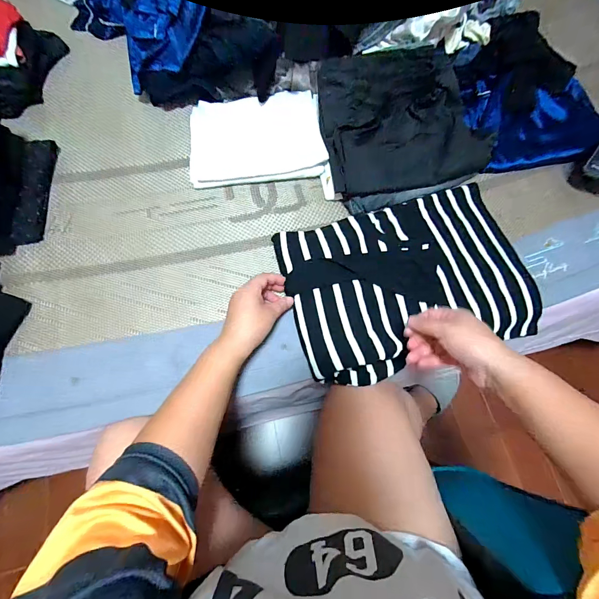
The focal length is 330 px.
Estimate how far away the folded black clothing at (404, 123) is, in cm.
60.6
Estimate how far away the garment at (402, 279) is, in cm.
53.8
